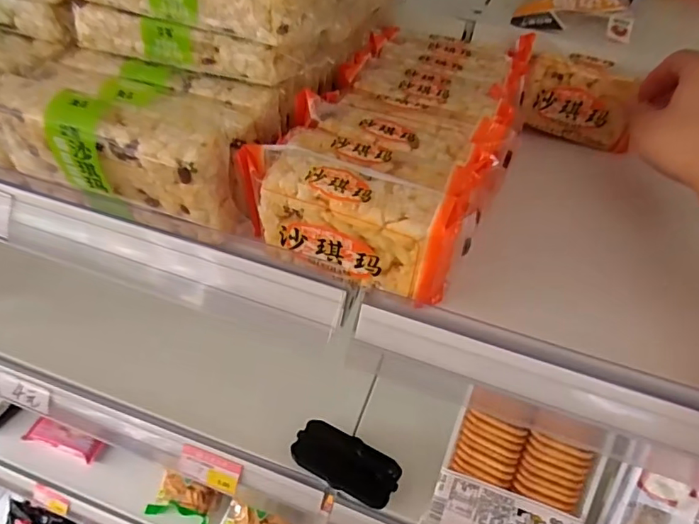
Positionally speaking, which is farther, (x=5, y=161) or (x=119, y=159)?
(x=5, y=161)

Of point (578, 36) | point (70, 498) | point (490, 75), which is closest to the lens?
point (490, 75)

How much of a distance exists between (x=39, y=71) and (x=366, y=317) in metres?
0.267

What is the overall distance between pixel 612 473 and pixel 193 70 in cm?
47.9

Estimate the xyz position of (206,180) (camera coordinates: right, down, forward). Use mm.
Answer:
(-83, -47, 298)

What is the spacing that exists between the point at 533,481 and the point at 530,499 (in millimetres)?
17

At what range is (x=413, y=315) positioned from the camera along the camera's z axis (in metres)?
0.316

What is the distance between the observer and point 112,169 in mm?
309

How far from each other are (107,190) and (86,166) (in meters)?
0.020

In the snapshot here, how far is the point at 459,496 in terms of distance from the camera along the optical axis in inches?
19.15

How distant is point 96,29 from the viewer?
1.110 ft

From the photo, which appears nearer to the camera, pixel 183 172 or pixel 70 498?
pixel 183 172

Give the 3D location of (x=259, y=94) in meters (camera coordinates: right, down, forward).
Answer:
(-0.059, -0.109, 0.332)

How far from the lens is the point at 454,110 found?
0.368m

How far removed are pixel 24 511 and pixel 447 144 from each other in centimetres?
136.8

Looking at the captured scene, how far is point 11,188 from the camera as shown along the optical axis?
36.5 cm

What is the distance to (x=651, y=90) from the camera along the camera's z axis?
1.419 ft

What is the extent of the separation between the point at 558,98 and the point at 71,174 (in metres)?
0.401

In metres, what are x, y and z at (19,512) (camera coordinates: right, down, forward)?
(-0.774, 0.588, 1.199)

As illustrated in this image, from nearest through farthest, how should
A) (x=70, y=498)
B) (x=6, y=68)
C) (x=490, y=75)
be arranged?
(x=6, y=68) < (x=490, y=75) < (x=70, y=498)

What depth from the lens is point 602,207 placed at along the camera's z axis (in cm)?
43.7

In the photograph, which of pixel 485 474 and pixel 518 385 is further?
pixel 485 474

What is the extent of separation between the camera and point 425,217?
0.883 feet
